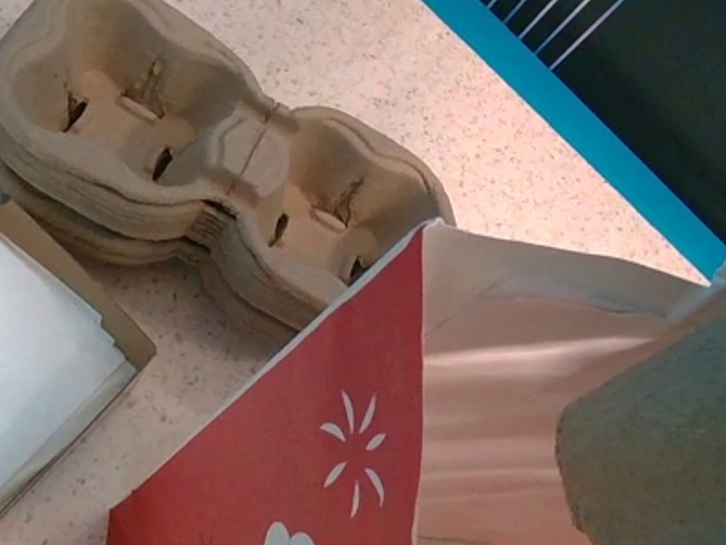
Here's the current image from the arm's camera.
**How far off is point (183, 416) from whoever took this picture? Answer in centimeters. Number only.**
34.4

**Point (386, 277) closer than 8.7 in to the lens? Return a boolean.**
True

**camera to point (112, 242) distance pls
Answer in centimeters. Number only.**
30.9

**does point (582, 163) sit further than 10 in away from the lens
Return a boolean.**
True

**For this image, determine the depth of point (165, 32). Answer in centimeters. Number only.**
32.3

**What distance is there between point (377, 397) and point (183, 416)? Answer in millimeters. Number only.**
259

